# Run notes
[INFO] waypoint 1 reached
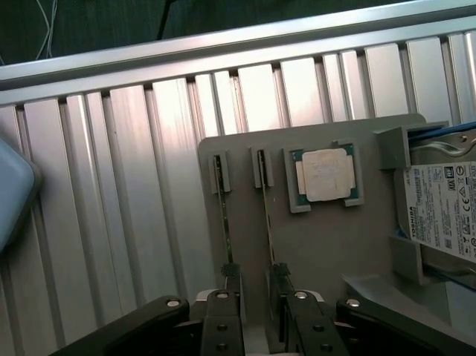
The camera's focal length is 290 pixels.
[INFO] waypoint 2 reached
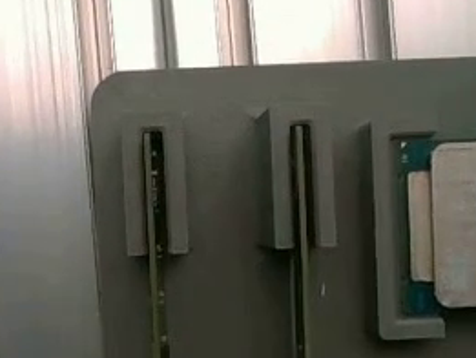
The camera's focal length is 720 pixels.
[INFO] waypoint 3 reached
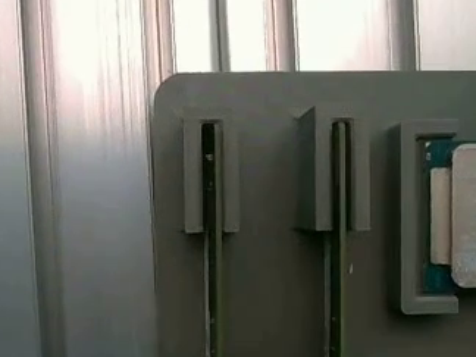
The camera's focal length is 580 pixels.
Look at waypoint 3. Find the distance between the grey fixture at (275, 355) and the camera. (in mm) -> 181 mm, roughly.
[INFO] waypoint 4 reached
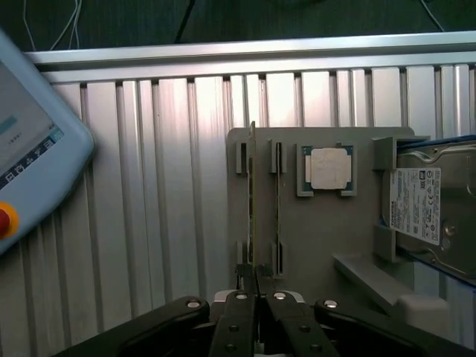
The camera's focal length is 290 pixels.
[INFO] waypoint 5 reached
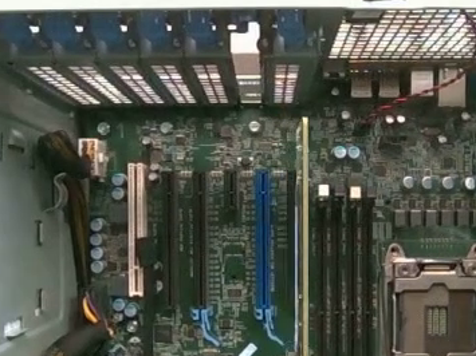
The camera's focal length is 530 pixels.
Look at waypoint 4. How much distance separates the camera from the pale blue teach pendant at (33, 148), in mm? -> Close to 294 mm.
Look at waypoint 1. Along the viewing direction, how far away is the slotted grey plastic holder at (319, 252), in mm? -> About 263 mm from the camera.
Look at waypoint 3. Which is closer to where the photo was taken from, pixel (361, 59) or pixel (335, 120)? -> Pixel (335, 120), it seems.
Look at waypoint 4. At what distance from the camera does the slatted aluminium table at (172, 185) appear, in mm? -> About 329 mm.
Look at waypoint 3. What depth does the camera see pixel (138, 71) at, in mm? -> Maybe 190 mm.
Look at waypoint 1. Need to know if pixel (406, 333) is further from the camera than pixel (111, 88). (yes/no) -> No.
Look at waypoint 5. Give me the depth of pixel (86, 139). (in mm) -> Looks like 338 mm.
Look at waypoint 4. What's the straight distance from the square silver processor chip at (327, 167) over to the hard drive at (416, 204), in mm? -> Looks like 89 mm.
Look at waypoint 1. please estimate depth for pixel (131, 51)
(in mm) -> About 268 mm.
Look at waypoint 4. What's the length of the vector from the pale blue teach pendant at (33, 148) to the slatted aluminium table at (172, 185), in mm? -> My estimate is 143 mm.
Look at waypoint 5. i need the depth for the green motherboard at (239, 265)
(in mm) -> That's 349 mm.
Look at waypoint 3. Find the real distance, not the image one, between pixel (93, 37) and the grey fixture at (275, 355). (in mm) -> Approximately 119 mm.
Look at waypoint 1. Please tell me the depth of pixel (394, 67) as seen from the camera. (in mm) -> 270 mm from the camera.
